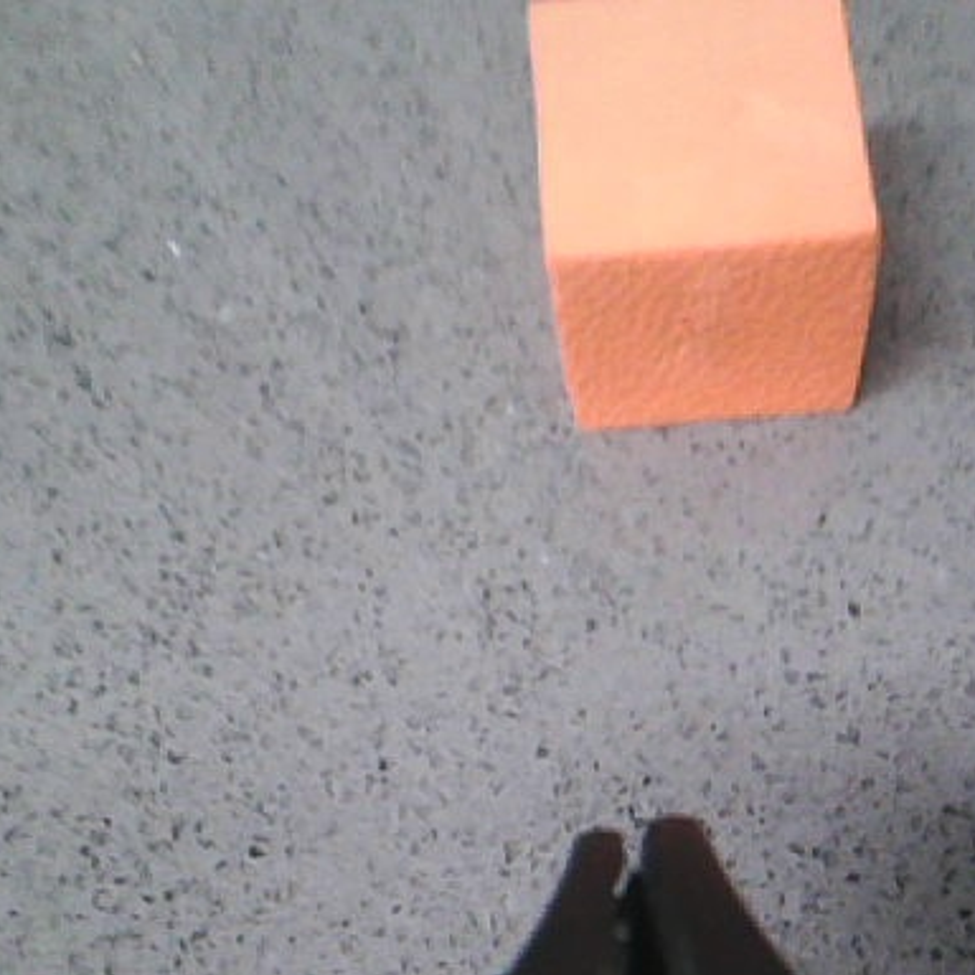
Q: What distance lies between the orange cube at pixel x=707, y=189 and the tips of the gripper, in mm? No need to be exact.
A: 143
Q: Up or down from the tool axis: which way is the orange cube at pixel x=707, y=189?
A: up
